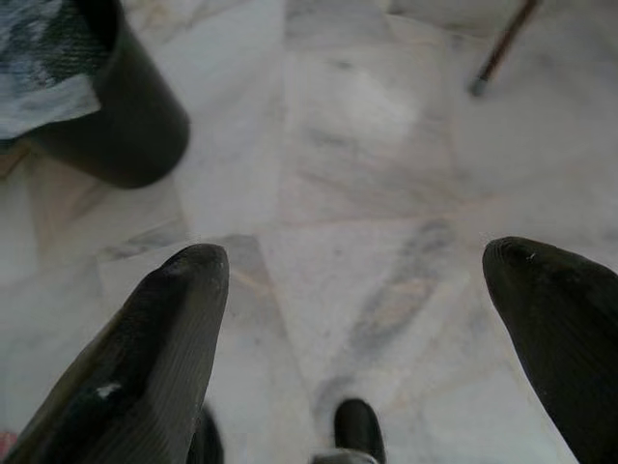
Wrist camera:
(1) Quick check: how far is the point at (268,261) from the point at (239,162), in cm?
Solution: 21.6 centimetres
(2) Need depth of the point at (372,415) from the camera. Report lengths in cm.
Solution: 60.9 centimetres
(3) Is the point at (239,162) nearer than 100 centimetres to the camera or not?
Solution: yes
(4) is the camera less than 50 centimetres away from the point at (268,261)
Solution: no
